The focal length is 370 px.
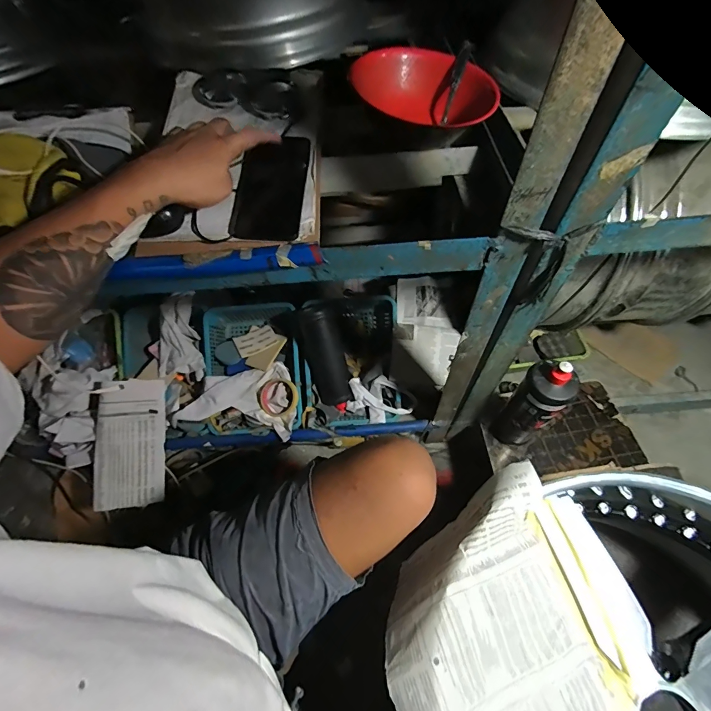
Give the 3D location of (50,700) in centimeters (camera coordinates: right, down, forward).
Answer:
(-13.7, 15.5, 16.4)

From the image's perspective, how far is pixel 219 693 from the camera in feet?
0.922

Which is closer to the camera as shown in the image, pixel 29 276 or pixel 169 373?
pixel 29 276

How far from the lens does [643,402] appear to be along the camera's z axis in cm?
88.3

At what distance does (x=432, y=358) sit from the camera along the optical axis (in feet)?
2.822

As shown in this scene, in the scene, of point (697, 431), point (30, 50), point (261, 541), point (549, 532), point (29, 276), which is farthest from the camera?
point (697, 431)

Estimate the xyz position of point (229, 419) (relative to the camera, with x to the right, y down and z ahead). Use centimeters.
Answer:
(-30.2, 15.2, 87.4)

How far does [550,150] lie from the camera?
1.022 ft

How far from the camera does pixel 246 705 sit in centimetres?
31.0

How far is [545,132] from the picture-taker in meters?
0.300

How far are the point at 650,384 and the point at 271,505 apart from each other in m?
1.159

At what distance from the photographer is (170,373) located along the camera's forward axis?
90.2 cm

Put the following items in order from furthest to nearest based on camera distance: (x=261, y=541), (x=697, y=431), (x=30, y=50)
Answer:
(x=697, y=431) → (x=30, y=50) → (x=261, y=541)

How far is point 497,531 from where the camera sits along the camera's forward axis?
48.1 centimetres

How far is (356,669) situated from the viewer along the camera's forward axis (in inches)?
30.08

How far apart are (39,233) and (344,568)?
1.501ft

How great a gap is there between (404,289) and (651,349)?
0.795 metres

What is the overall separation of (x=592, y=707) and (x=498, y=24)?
3.184 ft

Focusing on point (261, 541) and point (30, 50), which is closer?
point (261, 541)

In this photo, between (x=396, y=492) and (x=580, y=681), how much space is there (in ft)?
1.032

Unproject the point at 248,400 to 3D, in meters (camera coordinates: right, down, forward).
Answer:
(-0.257, 0.109, 0.881)

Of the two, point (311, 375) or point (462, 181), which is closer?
point (462, 181)

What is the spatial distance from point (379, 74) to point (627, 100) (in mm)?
352
